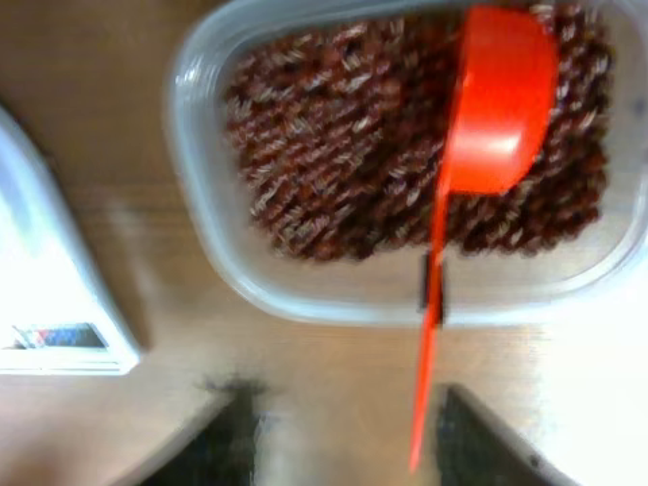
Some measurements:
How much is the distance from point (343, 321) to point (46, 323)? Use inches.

8.2 in

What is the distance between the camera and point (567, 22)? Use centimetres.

12.8 cm

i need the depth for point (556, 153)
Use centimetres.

14.8 cm

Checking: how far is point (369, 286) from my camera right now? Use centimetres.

25.1 cm

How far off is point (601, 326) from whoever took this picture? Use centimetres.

22.2 cm

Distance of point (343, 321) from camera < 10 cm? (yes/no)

No

